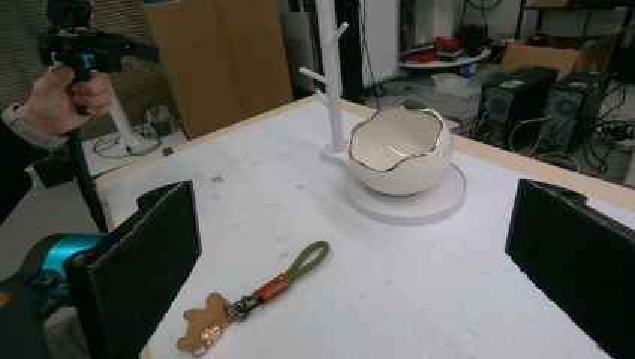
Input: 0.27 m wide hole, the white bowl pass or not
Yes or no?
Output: Yes
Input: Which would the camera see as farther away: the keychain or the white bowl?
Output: The white bowl
